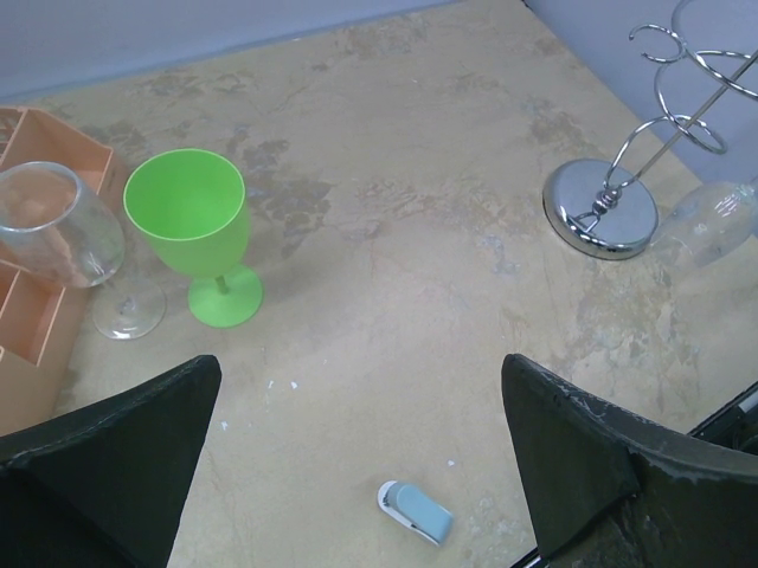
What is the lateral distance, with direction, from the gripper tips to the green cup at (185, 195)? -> About 15.3 cm left, I think.
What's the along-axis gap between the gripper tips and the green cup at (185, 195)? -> 22.6 cm forward.
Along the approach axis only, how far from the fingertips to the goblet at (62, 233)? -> About 14.8 cm.
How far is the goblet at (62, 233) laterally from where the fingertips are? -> It comes to 20.3 cm left.
